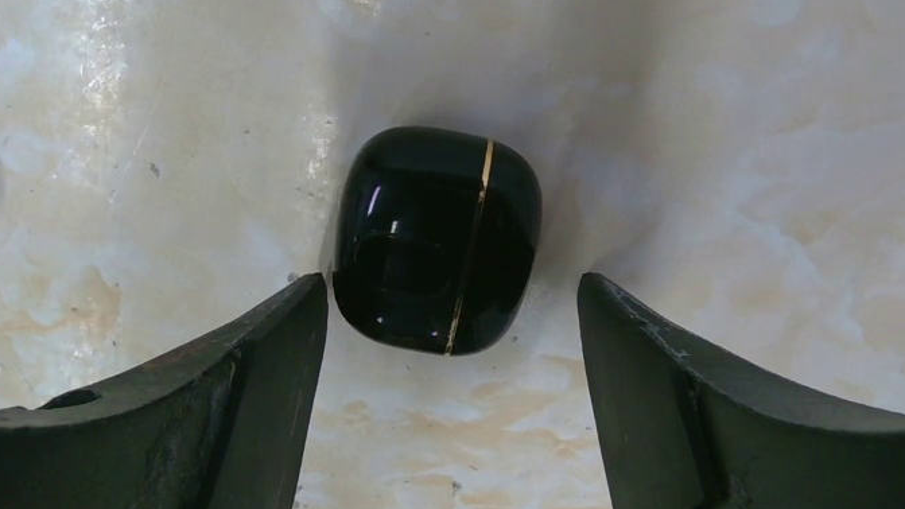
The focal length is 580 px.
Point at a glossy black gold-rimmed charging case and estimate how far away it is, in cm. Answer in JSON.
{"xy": [441, 199], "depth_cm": 12.0}
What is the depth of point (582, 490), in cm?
18.0
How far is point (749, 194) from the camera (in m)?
0.14
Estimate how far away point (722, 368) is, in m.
0.09
